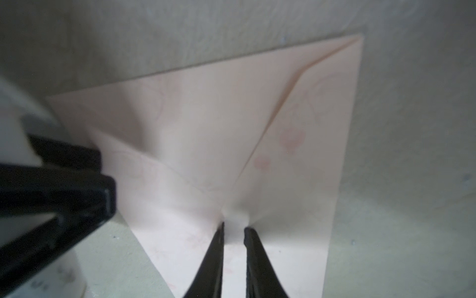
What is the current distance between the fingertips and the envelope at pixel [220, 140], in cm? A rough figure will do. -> 6
